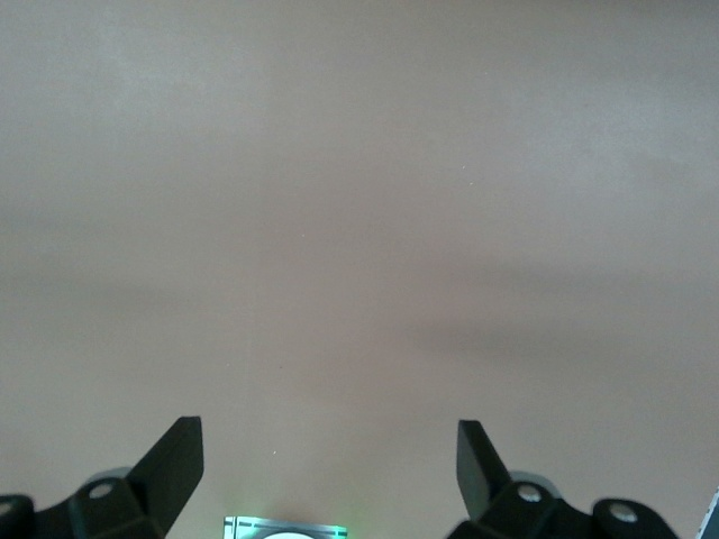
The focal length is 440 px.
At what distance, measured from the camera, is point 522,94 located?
1.711 ft

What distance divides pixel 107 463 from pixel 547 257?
2.314 ft

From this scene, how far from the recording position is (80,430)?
634mm

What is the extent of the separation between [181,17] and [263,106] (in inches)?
5.17

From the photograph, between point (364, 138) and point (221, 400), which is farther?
point (221, 400)

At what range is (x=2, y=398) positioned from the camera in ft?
2.027

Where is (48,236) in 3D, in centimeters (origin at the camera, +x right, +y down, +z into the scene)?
(-40.6, -4.5, 55.8)

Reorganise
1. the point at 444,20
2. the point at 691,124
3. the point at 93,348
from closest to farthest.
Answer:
the point at 444,20
the point at 691,124
the point at 93,348

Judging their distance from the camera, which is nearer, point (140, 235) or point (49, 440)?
point (140, 235)

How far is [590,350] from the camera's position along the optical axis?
1.999 ft

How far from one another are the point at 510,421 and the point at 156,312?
20.72 inches

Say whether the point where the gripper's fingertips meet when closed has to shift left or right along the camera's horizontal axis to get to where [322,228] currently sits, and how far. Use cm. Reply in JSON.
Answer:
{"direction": "left", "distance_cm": 4.0}

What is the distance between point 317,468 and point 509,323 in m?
0.358

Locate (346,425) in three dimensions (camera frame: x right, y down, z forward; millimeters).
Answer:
(-23, 225, 636)

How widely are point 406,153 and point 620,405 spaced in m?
0.483

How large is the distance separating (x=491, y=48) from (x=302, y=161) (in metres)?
0.260

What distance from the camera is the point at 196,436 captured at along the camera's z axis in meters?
0.145

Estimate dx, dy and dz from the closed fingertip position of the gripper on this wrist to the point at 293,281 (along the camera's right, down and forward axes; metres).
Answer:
(-0.080, -0.046, 0.415)

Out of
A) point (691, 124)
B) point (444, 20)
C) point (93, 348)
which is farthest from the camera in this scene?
point (93, 348)

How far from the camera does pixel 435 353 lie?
60.7cm

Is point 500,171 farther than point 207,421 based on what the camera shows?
No

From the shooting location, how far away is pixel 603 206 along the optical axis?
0.557 metres

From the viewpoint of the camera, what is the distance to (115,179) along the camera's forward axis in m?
0.541

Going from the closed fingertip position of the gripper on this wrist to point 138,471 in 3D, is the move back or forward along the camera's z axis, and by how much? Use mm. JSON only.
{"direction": "back", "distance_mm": 48}

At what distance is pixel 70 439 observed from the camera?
25.11 inches

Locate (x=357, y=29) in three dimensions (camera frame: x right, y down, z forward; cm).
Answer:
(-0.5, -28.0, 50.1)

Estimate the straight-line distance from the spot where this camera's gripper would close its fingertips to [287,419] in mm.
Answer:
504
